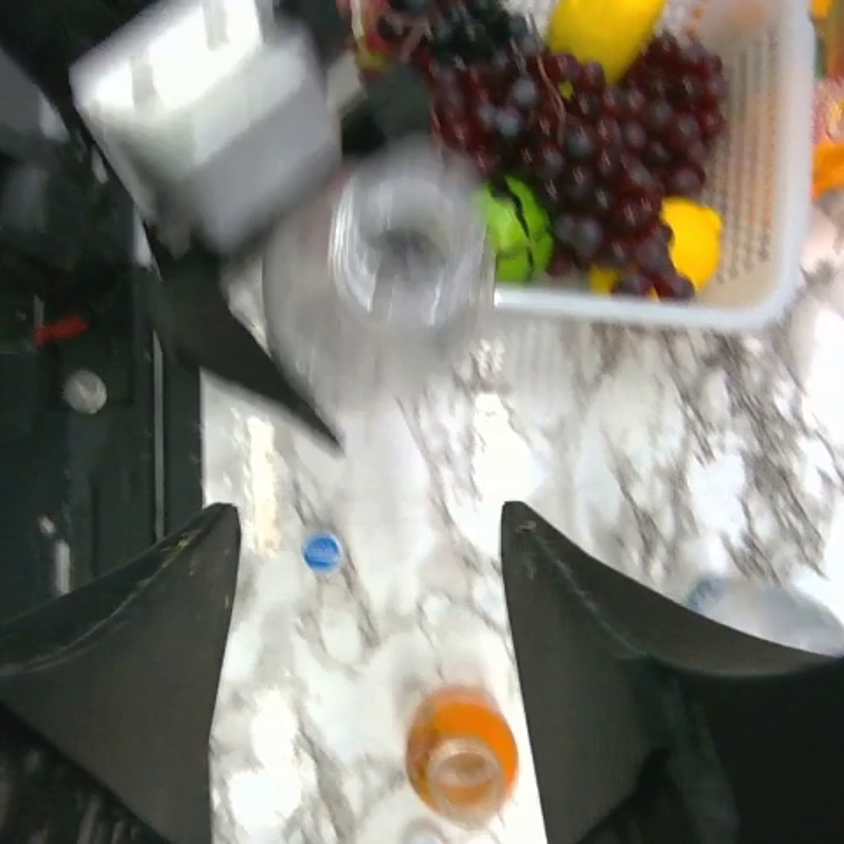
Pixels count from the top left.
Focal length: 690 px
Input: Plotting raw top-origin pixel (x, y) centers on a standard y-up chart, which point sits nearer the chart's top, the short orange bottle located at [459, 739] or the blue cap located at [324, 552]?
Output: the short orange bottle
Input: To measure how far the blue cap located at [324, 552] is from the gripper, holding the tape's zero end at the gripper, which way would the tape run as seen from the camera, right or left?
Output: left
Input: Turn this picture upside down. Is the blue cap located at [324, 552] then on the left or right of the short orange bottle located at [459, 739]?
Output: right
